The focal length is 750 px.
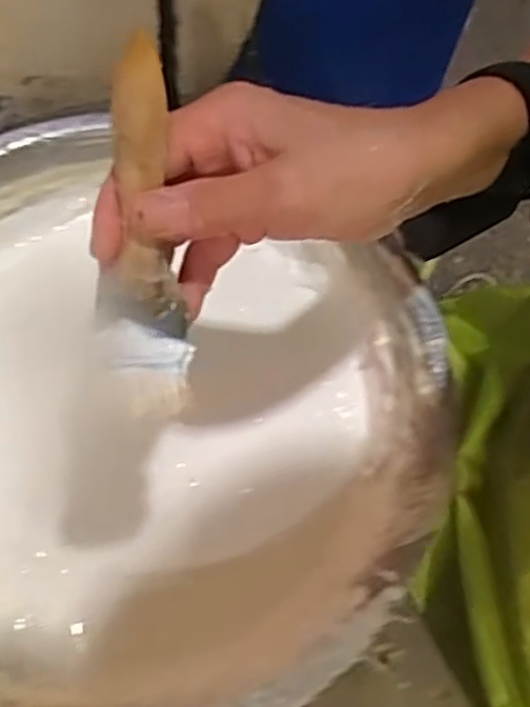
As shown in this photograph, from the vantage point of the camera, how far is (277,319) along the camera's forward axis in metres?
0.48

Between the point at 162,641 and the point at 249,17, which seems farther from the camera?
the point at 249,17

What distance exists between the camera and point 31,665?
387mm

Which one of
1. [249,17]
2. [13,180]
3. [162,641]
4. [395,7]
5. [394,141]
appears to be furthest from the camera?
[395,7]

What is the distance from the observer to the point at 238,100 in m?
0.27

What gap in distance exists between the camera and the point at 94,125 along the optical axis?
0.46 metres

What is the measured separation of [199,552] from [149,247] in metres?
0.20

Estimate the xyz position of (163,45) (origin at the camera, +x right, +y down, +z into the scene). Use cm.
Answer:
(-7.0, -21.1, 49.1)

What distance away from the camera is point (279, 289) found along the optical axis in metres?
0.48

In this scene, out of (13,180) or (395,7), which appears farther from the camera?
(395,7)

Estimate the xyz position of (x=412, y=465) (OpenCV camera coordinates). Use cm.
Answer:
(7.4, 5.4, 39.0)

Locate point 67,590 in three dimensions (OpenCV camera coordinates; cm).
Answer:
(-10.1, 11.9, 40.9)

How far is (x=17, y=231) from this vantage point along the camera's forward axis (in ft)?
1.56

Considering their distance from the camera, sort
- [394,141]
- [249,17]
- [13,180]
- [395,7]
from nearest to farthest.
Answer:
[394,141], [13,180], [249,17], [395,7]

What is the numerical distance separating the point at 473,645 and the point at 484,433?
0.12 meters

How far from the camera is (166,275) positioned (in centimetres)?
28.5

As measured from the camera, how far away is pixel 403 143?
10.87 inches

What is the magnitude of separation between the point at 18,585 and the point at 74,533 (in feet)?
0.12

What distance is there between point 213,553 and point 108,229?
20.8 cm

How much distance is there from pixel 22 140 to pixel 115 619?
0.27m

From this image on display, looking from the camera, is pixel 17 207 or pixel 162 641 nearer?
pixel 162 641

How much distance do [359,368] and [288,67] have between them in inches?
24.65

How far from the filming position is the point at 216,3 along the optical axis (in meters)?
0.48
